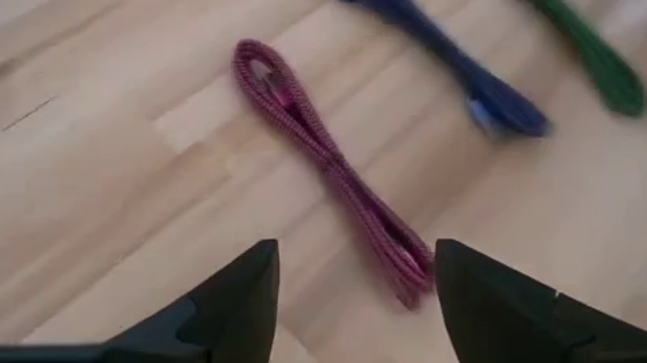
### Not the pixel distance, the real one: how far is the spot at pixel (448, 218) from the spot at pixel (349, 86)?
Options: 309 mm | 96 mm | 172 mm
96 mm

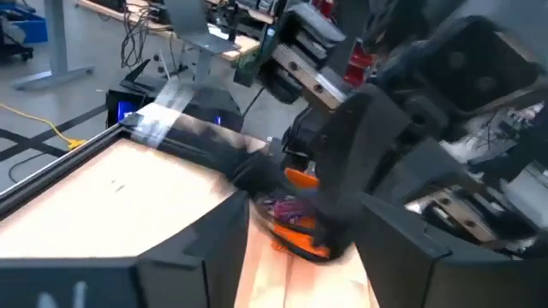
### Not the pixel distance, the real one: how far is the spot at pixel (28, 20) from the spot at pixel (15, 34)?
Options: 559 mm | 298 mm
298 mm

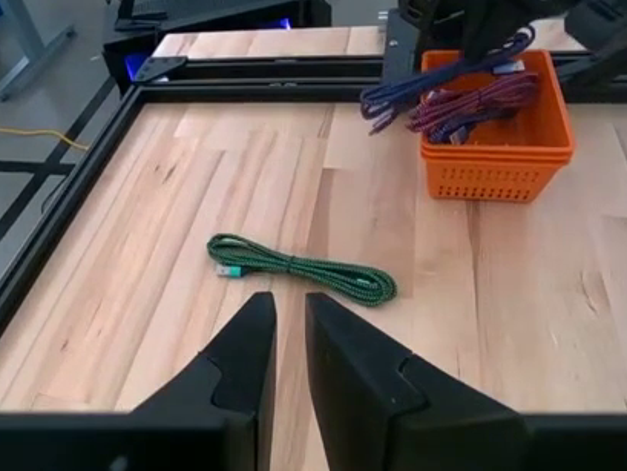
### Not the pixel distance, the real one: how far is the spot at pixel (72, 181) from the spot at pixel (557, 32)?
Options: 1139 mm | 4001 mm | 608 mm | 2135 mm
608 mm

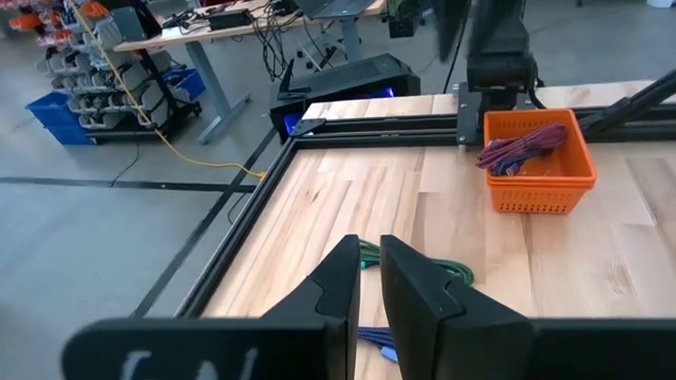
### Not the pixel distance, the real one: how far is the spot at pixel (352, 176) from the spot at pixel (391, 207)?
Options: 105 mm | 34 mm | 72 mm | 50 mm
105 mm

